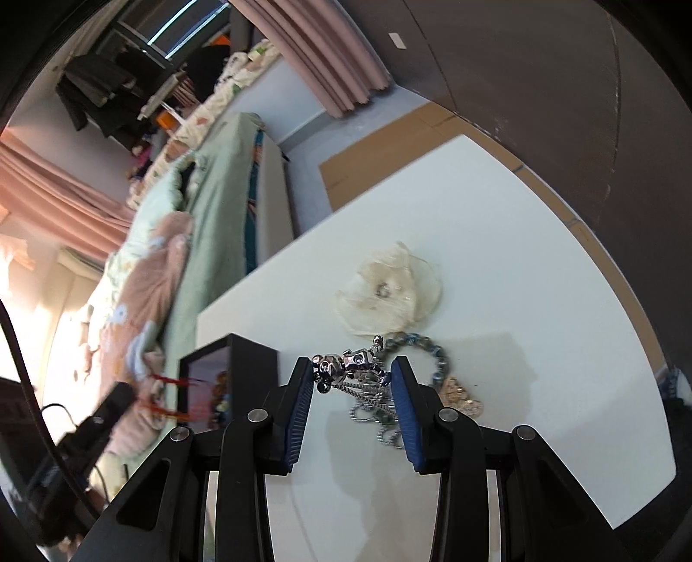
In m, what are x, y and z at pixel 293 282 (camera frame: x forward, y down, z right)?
(0.278, -0.016, -0.060)

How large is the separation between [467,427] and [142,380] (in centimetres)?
51.6

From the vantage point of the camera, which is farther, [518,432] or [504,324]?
[504,324]

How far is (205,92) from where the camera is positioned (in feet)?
3.72

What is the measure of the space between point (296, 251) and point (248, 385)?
15.9 cm

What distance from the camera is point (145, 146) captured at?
1.59m

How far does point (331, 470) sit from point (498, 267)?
0.643ft

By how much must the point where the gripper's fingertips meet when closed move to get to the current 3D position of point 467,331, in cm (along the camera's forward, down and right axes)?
(3.6, -1.4, 7.7)

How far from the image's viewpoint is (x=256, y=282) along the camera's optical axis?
12.41 inches

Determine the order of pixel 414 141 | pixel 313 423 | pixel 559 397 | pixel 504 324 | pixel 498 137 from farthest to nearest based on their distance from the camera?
1. pixel 414 141
2. pixel 498 137
3. pixel 313 423
4. pixel 504 324
5. pixel 559 397

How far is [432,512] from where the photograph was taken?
4.91 inches

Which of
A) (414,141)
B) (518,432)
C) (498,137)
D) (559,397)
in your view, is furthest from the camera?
(414,141)

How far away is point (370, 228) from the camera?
248 millimetres

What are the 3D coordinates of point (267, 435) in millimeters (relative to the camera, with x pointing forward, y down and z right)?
(72, 43, -26)

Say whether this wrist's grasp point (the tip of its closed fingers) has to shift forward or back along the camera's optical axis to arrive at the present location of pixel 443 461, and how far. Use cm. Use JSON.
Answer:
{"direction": "back", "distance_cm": 6.5}

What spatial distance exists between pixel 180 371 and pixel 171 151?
1.69 meters

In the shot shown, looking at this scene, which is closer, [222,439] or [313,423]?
[222,439]

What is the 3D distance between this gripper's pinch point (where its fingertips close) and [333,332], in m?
0.10

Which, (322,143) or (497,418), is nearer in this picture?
(497,418)

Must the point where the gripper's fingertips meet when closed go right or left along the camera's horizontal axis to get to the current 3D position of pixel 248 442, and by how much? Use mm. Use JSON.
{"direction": "left", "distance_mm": 31}

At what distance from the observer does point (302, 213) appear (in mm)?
1120

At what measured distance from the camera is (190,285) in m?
0.46

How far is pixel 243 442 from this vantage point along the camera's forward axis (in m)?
0.06

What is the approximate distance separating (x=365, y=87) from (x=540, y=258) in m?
1.53

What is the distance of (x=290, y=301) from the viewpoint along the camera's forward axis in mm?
268

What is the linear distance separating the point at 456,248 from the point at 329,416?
164mm

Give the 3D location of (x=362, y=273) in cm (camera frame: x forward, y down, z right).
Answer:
(21.1, -1.9, 1.0)
